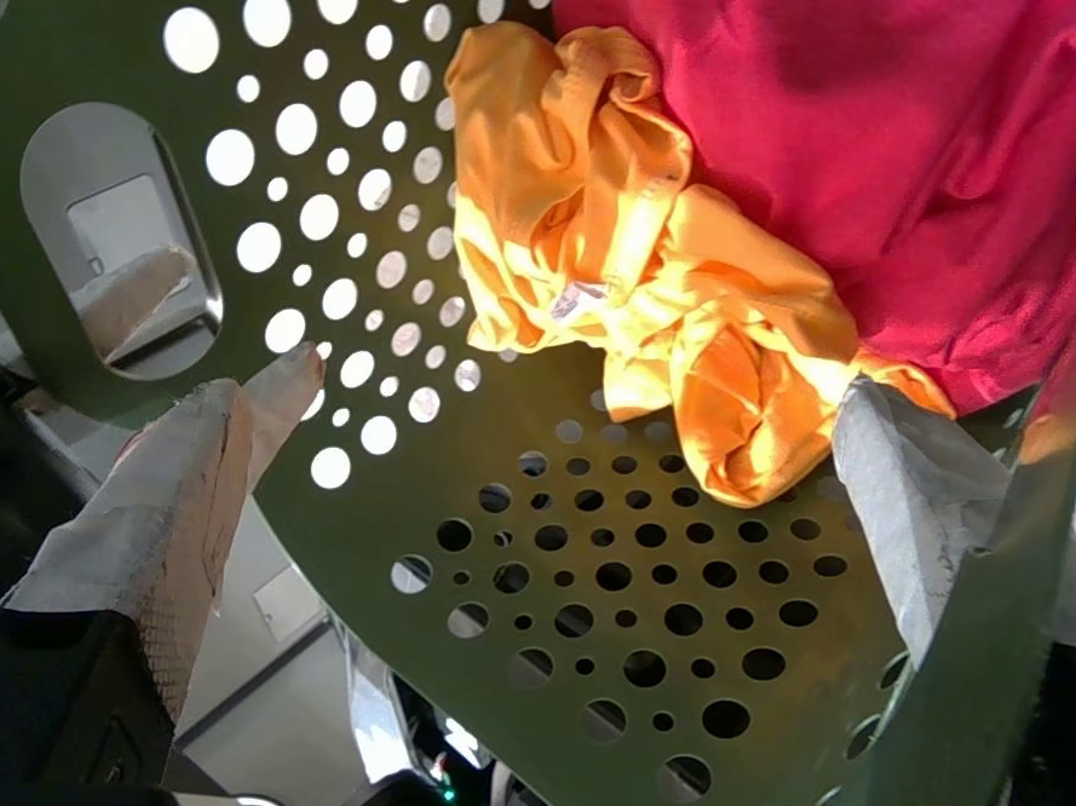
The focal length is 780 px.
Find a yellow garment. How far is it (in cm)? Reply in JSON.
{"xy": [622, 241], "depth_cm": 29.7}
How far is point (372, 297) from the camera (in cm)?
35.4
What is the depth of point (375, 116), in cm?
31.9
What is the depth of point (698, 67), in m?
0.252
